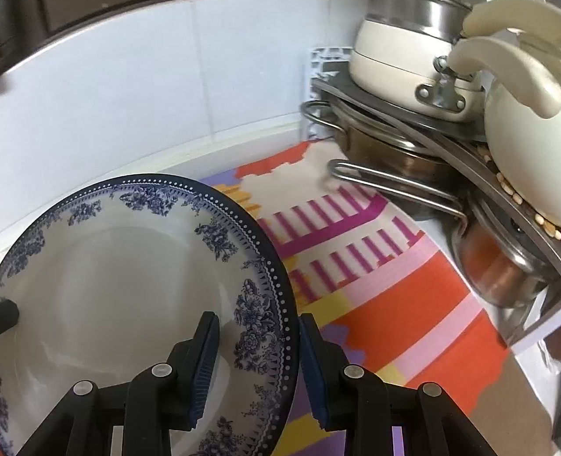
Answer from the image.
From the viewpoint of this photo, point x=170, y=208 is 14.7 cm away.
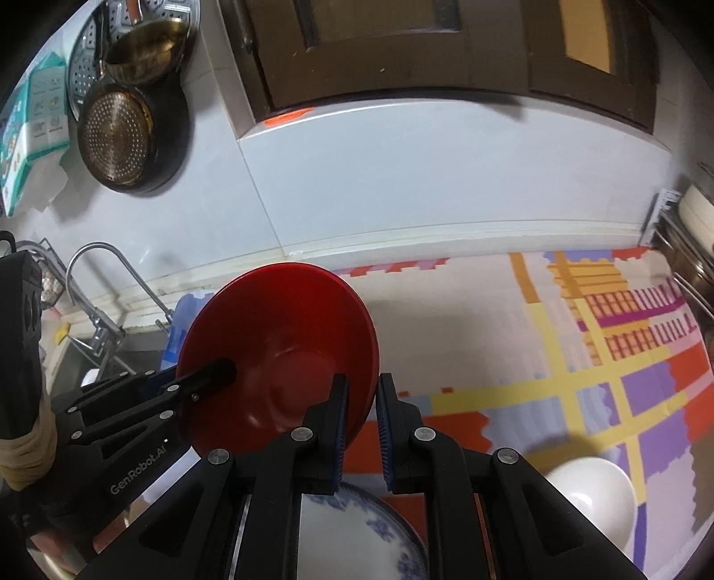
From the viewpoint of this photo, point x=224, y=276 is 42.1 cm away.
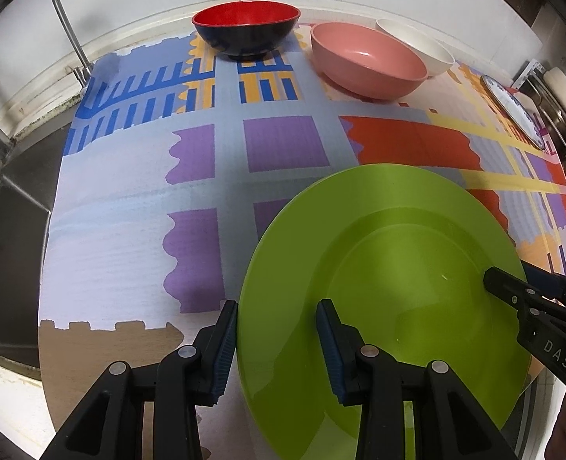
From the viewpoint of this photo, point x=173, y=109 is 19.0 cm away.
